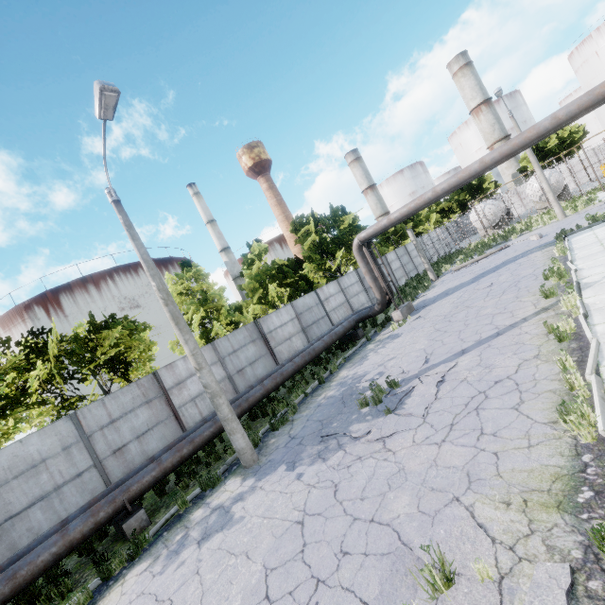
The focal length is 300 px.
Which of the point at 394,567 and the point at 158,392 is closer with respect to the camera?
the point at 394,567

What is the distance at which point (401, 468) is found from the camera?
5.54 m

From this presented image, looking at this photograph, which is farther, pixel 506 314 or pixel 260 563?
pixel 506 314

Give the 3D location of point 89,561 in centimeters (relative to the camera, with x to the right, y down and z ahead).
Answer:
(-563, 685, 798)

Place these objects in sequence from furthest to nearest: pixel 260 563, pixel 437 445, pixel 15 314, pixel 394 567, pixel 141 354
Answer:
pixel 15 314 > pixel 141 354 > pixel 437 445 > pixel 260 563 > pixel 394 567

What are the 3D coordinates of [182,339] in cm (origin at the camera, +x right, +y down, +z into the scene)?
(-342, 107, 864)

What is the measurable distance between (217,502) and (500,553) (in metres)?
6.47

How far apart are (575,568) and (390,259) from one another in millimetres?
28790

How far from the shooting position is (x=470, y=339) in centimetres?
959

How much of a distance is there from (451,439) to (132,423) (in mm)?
10847

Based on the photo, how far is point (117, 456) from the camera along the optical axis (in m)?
10.6

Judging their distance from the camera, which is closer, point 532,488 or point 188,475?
point 532,488

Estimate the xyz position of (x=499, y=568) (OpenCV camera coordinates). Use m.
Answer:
(2.14, 2.89, 3.29)

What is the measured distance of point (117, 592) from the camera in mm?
6172

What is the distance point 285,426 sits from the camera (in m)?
10.3

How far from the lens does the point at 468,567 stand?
344 centimetres

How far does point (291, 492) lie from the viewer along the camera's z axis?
648 centimetres

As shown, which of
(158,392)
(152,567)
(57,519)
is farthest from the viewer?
(158,392)

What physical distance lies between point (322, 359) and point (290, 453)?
8530 mm

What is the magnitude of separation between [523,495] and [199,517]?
6939 millimetres

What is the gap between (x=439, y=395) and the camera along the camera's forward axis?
7309mm

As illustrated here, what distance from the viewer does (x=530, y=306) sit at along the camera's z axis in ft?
31.9

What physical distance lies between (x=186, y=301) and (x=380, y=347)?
445 inches
